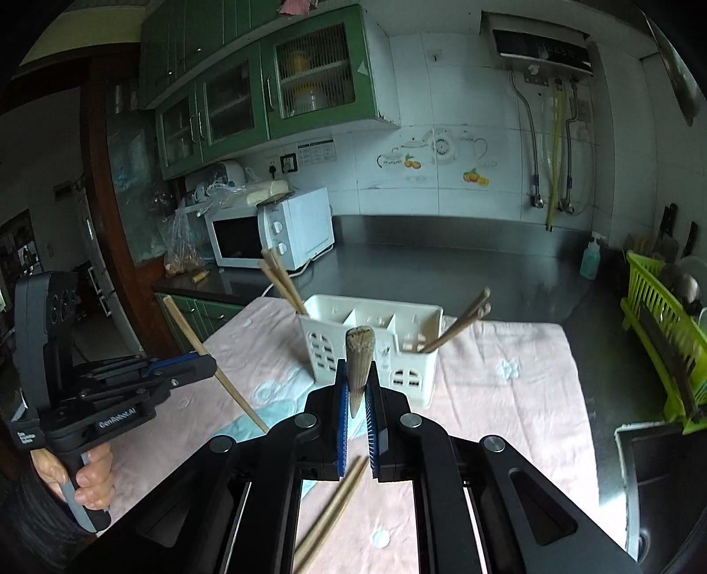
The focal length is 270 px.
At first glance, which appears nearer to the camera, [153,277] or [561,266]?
[561,266]

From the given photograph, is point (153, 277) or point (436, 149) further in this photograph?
point (153, 277)

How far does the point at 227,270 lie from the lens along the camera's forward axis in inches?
41.49

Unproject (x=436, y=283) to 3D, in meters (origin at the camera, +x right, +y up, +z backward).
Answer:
(0.240, 0.050, -0.752)

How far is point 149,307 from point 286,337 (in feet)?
3.356

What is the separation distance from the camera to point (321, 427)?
7.8cm

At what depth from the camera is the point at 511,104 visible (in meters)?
0.657

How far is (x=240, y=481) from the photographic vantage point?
6.0 centimetres

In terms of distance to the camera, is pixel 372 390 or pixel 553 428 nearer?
pixel 372 390

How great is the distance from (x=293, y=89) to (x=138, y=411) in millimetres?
989

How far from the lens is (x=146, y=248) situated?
1118mm

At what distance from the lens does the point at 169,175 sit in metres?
1.001

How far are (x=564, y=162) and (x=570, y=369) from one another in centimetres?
78.0

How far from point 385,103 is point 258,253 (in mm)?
681

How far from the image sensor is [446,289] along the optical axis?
717mm

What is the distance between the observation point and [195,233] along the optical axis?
113.5 centimetres

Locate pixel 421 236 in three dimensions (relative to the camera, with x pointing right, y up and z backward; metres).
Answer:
(0.276, 0.259, -1.046)

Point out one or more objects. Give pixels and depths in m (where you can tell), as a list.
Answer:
- green dish rack (663, 318)
- counter (486, 270): 0.802 m
